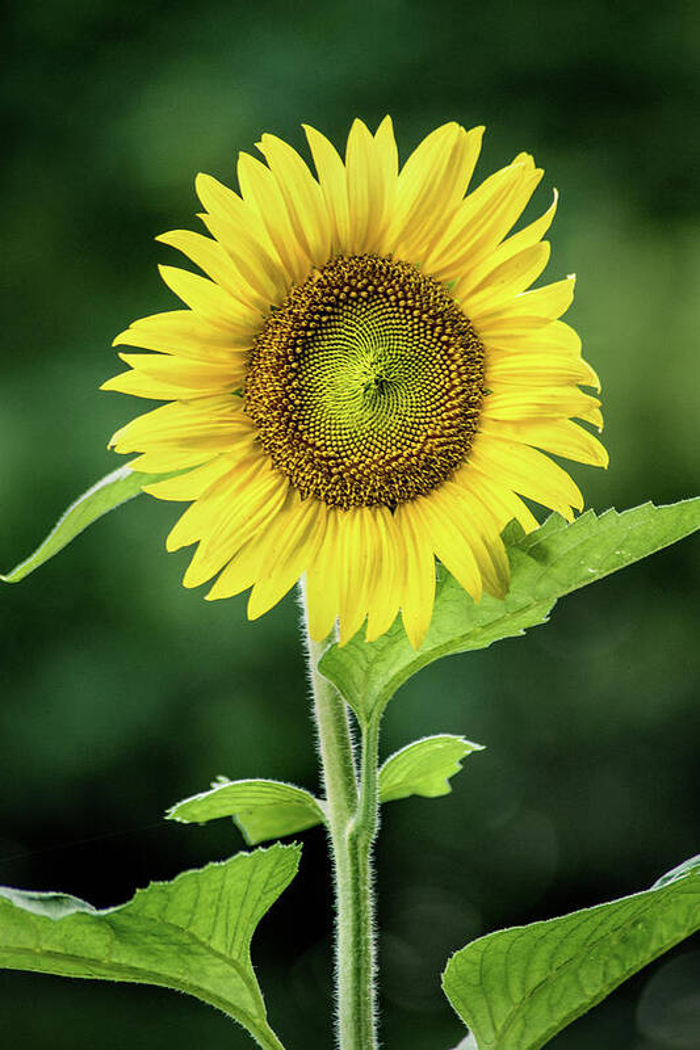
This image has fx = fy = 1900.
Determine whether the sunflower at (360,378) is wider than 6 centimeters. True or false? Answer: True.
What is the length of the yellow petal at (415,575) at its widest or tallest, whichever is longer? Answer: Approx. 4.2 centimeters.
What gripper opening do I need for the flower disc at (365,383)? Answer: Approx. 7.4 centimeters.
